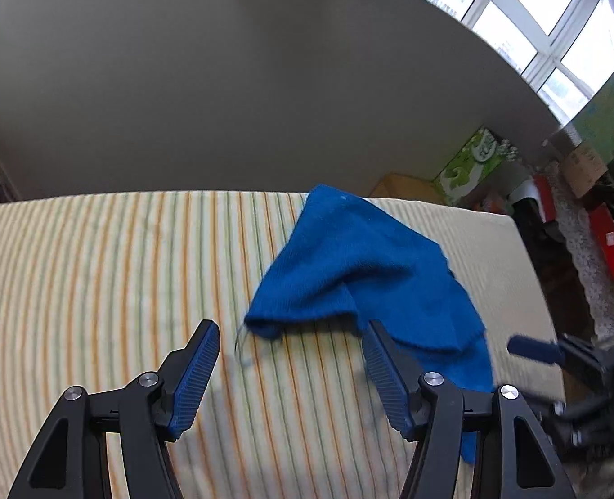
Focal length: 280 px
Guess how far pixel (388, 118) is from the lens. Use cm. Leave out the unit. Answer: 51.3
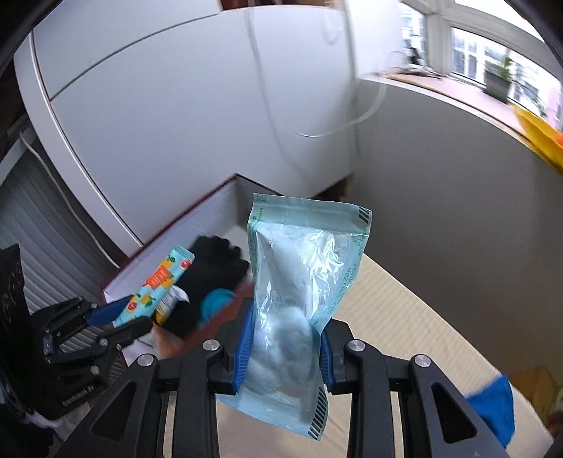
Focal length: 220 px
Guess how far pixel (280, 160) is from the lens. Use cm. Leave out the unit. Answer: 49.8
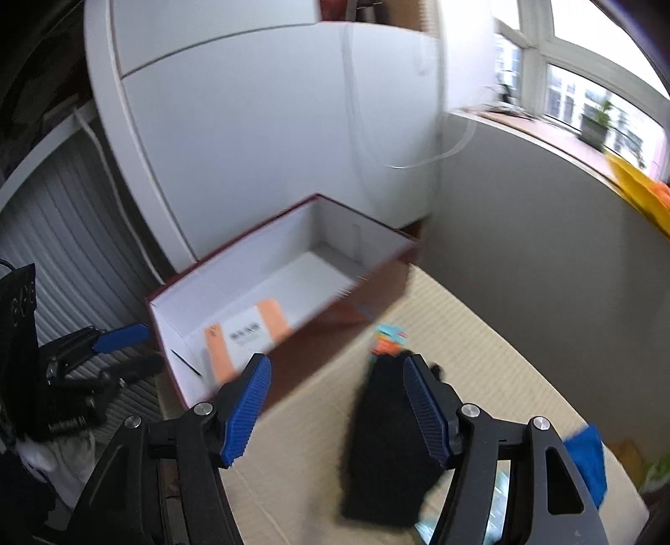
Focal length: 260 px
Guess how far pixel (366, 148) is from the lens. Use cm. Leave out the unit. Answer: 45.5
